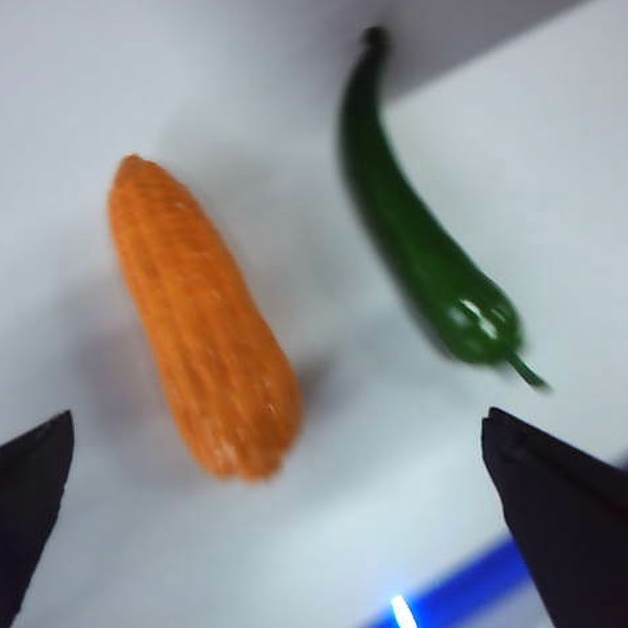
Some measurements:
How far should the hand move laterally to line up with the corn (cm)? Number only. Use signs: + is right.
-2.6
In the approach direction, what's the distance between the fingertips and the corn (cm)? Number only.
7.5
